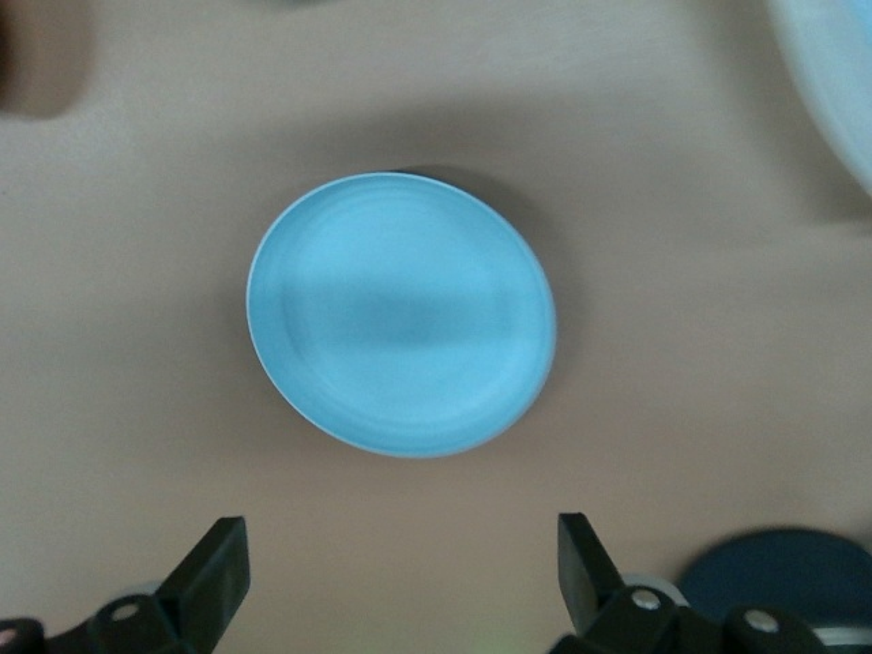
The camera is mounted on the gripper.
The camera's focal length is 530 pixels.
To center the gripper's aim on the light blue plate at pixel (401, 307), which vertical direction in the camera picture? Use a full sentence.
In the camera picture, the vertical way to aim at the light blue plate at pixel (401, 307) is up.

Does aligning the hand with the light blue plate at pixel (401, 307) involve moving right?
No.

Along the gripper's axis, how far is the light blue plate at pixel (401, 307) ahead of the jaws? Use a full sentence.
Depth-wise, along the approach, the light blue plate at pixel (401, 307) lies in front of the fingers by 20 cm.

